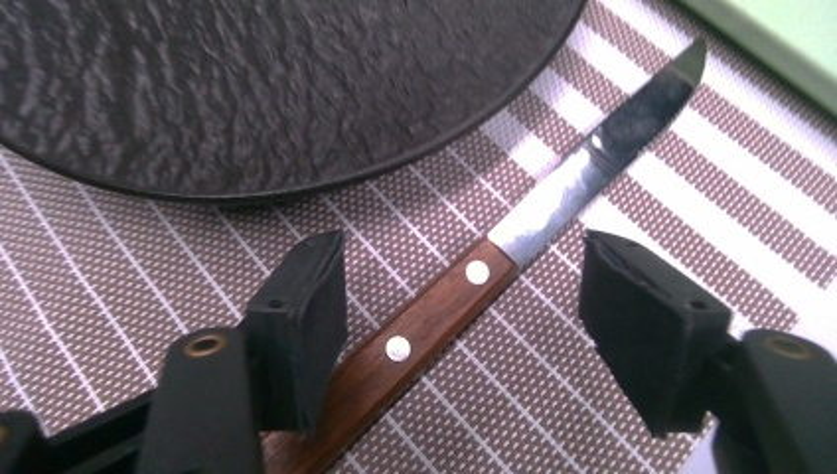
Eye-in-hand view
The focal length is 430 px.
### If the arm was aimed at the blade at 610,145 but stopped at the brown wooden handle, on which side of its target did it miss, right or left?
left

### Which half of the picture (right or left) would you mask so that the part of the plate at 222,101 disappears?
left

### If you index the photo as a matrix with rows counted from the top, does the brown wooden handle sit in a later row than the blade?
yes

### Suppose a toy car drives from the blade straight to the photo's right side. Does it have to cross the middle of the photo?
no

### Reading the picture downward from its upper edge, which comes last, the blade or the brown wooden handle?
the brown wooden handle

